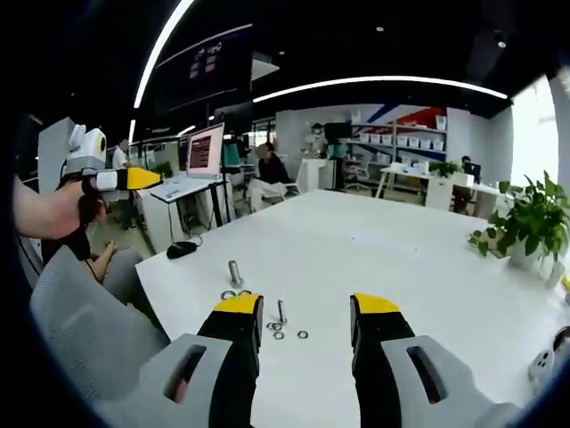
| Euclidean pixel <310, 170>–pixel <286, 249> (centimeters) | 345.0 |
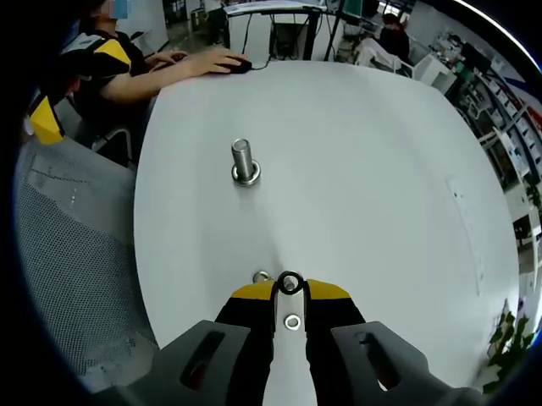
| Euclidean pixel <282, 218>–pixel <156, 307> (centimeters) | 20.8 |
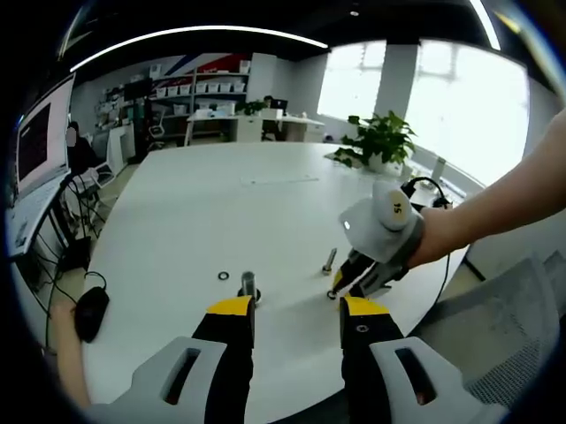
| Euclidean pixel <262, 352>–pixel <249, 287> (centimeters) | 9.5 |
